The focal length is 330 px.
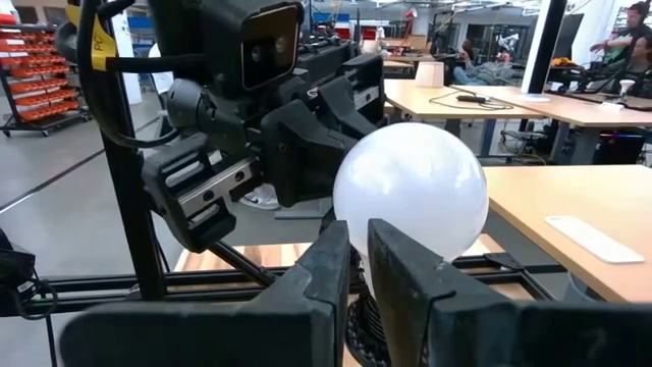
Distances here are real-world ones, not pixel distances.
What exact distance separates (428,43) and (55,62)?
14.856 feet

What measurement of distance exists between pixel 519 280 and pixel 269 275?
0.504 meters

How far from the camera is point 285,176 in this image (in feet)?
0.574

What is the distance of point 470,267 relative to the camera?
0.705 m

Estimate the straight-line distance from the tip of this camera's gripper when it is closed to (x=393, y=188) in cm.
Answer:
2.3

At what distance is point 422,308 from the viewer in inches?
2.52

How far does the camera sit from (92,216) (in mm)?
2245

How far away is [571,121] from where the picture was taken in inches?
77.57

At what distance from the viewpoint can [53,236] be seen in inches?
79.40

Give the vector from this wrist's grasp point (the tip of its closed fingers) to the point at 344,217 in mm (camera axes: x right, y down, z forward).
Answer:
(-3, -4, 18)

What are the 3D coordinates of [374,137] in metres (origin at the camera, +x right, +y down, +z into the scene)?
(0.020, -0.017, 0.133)

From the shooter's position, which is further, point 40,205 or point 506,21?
point 506,21

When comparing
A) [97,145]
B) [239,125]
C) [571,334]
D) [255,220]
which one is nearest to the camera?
[571,334]

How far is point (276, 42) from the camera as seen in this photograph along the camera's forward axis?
0.181 metres

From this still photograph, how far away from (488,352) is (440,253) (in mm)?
77

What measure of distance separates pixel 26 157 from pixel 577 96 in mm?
5040

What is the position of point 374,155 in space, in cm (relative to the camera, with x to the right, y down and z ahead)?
(1.9, -0.9, 12.6)

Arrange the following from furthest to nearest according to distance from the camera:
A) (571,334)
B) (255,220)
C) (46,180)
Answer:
(46,180)
(255,220)
(571,334)

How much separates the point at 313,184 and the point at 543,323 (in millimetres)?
149

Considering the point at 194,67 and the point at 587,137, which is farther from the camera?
the point at 587,137

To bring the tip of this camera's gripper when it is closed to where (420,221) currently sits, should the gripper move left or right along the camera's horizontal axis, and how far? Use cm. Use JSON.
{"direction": "right", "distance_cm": 2.3}

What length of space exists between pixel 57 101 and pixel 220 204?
15.852 feet

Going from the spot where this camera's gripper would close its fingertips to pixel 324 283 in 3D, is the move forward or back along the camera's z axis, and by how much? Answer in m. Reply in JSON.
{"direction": "back", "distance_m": 0.044}

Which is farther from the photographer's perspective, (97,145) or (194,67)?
(97,145)

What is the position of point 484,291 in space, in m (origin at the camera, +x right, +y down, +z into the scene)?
(0.030, 0.021, 0.062)

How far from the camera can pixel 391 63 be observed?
3.408 metres

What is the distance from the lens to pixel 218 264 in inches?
27.97
